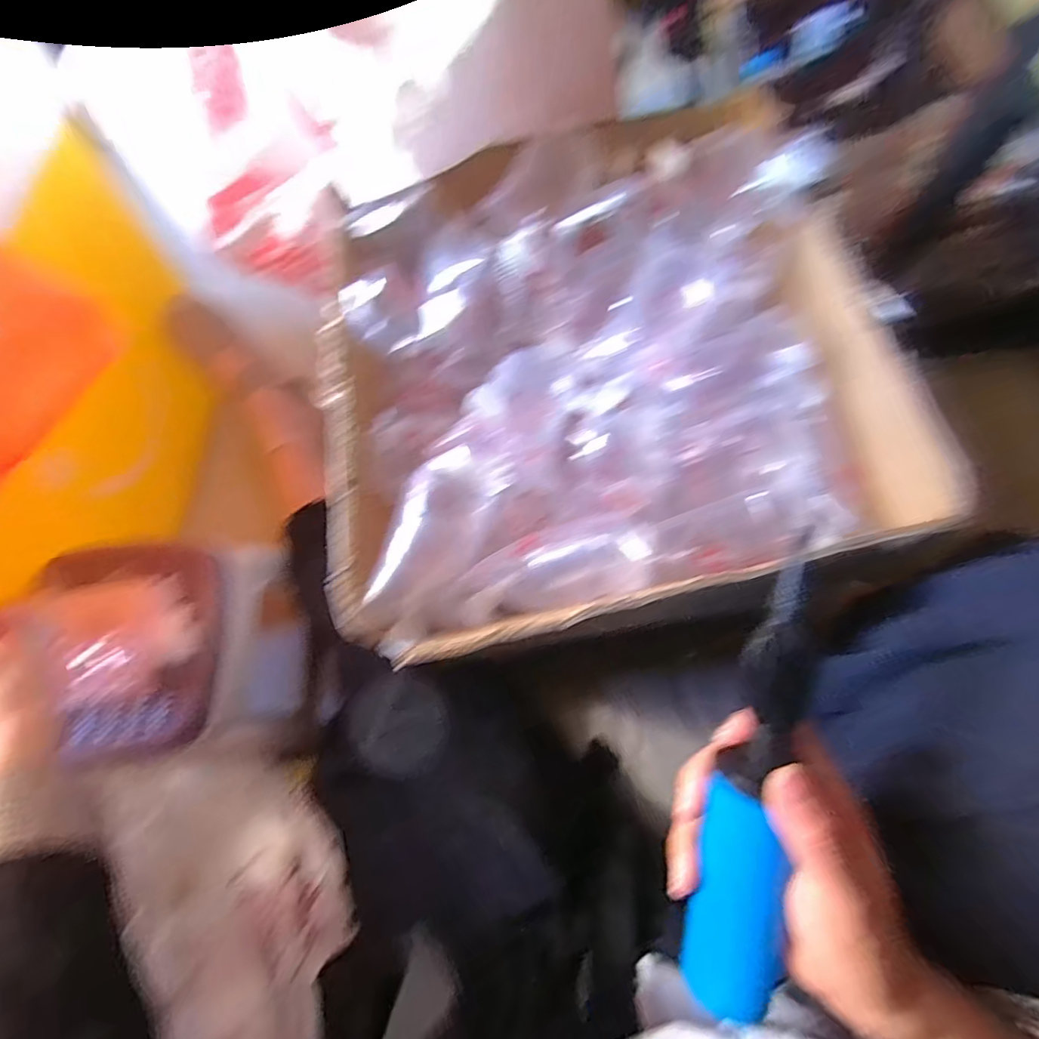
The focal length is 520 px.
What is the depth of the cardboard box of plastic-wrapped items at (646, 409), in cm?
40.6
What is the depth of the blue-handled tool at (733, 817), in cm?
24.2
